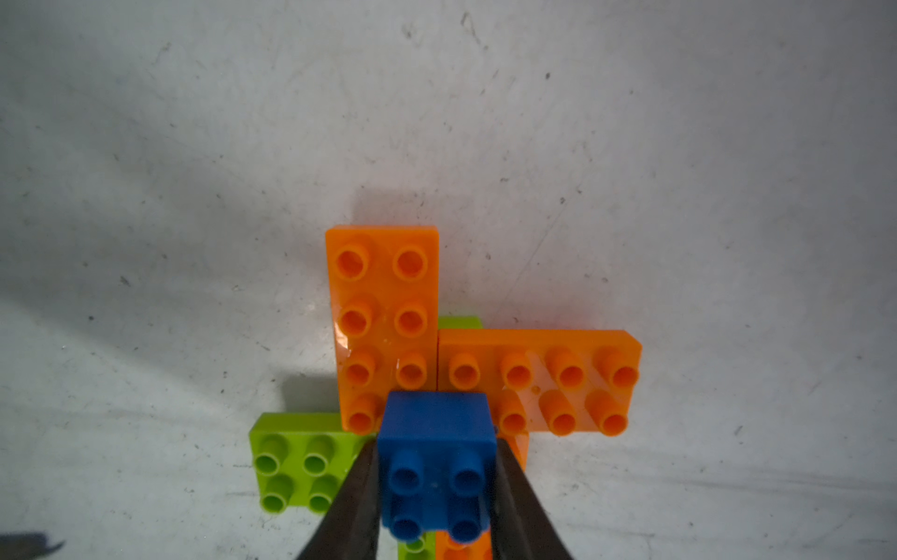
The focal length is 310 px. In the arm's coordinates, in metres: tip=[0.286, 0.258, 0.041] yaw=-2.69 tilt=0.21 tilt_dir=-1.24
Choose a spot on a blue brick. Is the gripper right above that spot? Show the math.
Blue brick: at (436, 421)
Where the gripper would land: (442, 459)
Gap right in the picture ≈ -0.002 m
Gap up in the picture ≈ 0.016 m
Picture right, in the arm's axes = (cos(yaw), sin(yaw)) = (cos(-2.69), sin(-2.69)) = (-0.900, -0.436)
Picture up, in the arm's axes = (-sin(yaw), cos(yaw)) = (0.436, -0.900)
Move = gap right × picture right + gap up × picture up = -0.002 × (-0.900, -0.436) + 0.016 × (0.436, -0.900) = (0.009, -0.014) m
Target = tip + move = (0.286, 0.258) + (0.009, -0.014) = (0.295, 0.244) m
Distance to move = √(0.009² + (-0.014)²) = 0.017 m
Lined up (within 0.02 m)? 0.017 < 0.02, so yes
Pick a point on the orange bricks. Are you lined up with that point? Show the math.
Orange bricks: at (384, 315)
Where the gripper would land: (442, 459)
Gap right in the picture ≈ -0.017 m
Gap up in the picture ≈ 0.040 m
Picture right, in the arm's axes = (cos(yaw), sin(yaw)) = (cos(-2.69), sin(-2.69)) = (-0.900, -0.436)
Picture up, in the arm's axes = (-sin(yaw), cos(yaw)) = (0.436, -0.900)
Move = gap right × picture right + gap up × picture up = -0.017 × (-0.900, -0.436) + 0.040 × (0.436, -0.900) = (0.033, -0.029) m
Target = tip + move = (0.286, 0.258) + (0.033, -0.029) = (0.319, 0.229) m
Distance to move = √(0.033² + (-0.029)²) = 0.044 m
Lined up (within 0.02 m)? 0.044 ≥ 0.02, so no
